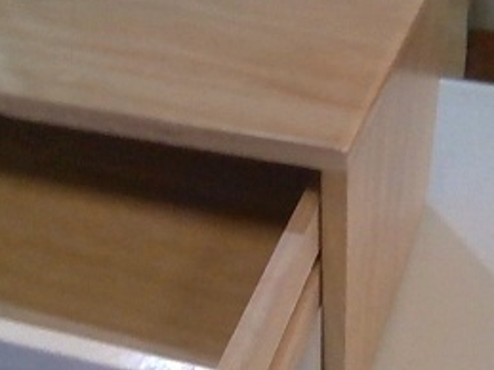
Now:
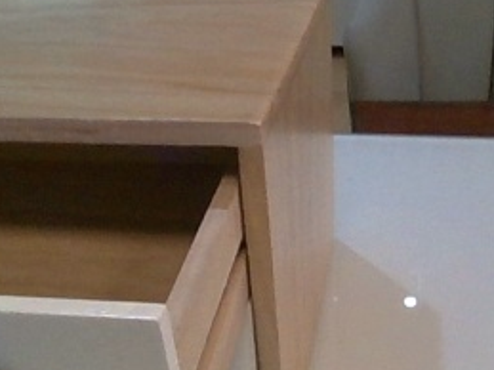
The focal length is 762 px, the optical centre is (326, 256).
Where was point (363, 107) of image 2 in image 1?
[481, 39]
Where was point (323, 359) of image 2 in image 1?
[395, 338]
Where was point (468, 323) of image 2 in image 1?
out of view
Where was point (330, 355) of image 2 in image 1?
[403, 334]
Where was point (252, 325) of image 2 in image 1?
[321, 330]
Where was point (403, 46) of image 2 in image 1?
out of view
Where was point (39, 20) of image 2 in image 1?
out of view
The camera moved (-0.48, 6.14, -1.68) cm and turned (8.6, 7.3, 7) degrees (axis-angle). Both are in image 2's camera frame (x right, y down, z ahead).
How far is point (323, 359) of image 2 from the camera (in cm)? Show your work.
Match in image 1: (395, 338)
Lens distortion: small
With the camera's turn undone = (395, 338) rotated by (-8.6, -7.3, -7) degrees = (315, 452)
Parallax in y = 452 − 359 = 93 px
Pixels from centre = 452 − 256 = 196 px
Depth = (focal length × move down − pixels from centre × move ahead) ÷ parallax = (762 × 6.14 − 196 × (-1.68)) ÷ 93 = (4678.68 − (-329.28)) ÷ 93 = 5007.96 ÷ 93 = 53.8 cm
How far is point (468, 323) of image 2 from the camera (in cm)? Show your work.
Match in image 1: out of view, so can't triangulate
Depth by eye ≈ 57.6 cm
